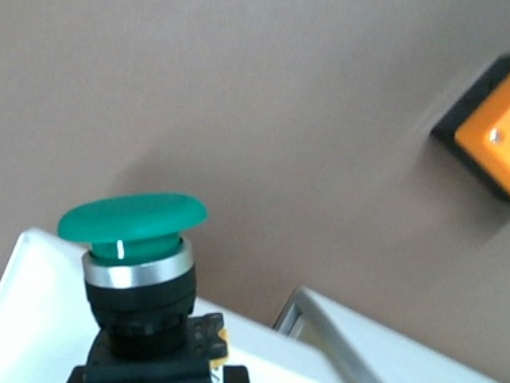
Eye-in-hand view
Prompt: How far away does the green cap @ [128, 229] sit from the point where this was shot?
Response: Somewhere near 13.0 centimeters.

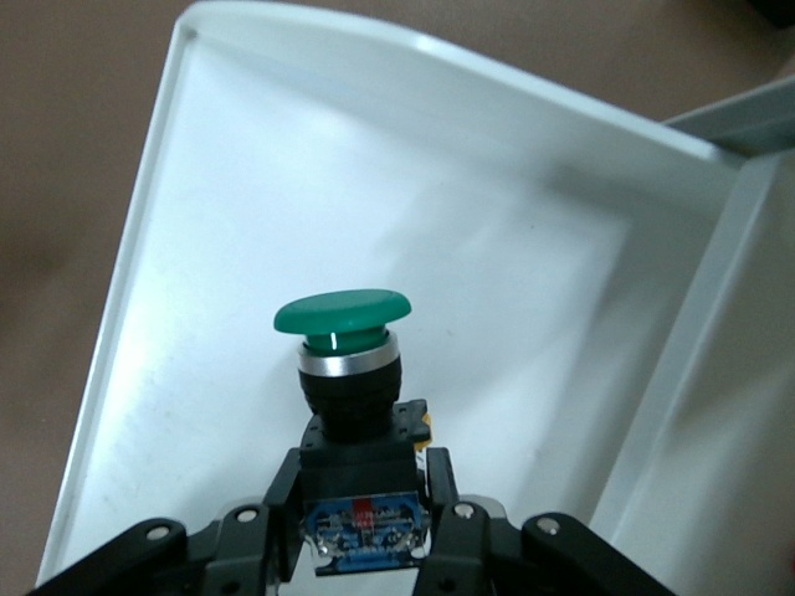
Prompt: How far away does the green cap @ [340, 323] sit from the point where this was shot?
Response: Somewhere near 12.8 centimeters.

